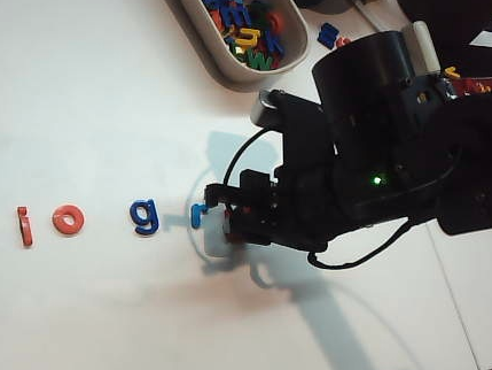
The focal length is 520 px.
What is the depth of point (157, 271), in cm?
45.5
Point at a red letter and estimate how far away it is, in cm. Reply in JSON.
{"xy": [65, 210], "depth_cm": 43.3}
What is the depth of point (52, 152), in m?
0.451
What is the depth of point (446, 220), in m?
0.293
